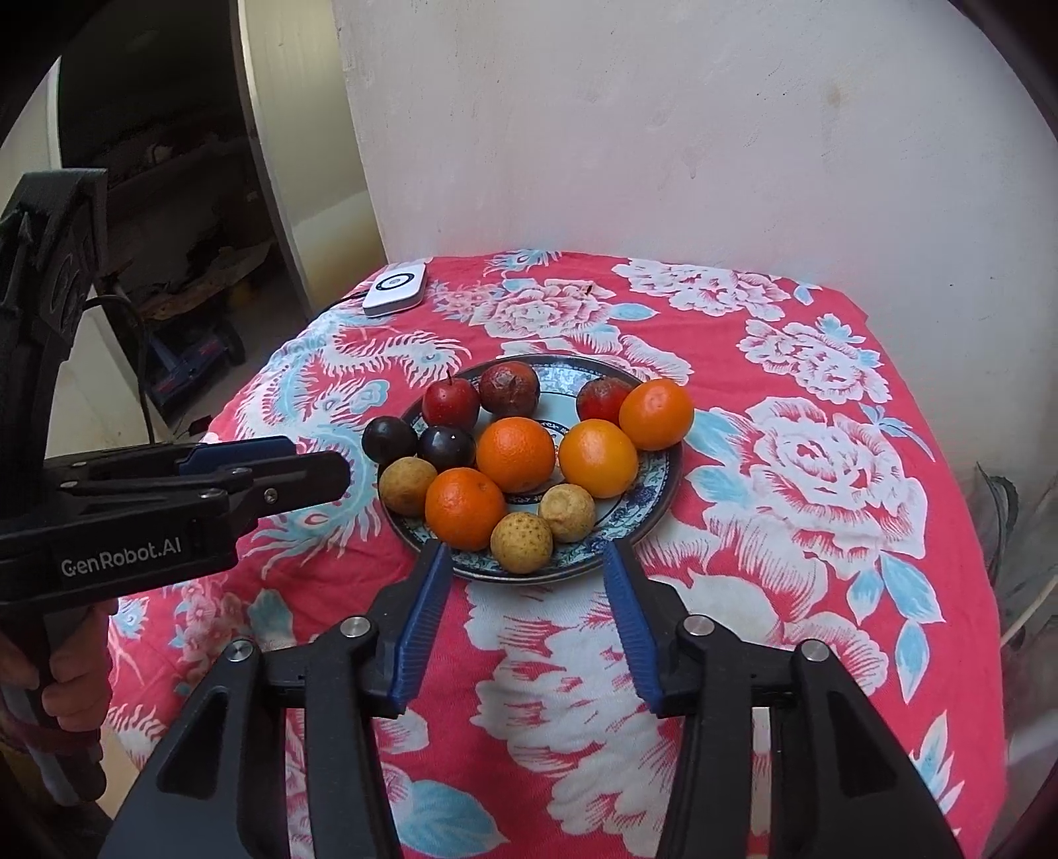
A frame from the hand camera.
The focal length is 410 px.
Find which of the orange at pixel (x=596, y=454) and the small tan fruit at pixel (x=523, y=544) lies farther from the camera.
orange

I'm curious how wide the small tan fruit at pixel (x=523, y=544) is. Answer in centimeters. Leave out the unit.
2.2

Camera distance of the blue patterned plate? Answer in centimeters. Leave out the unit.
16.9

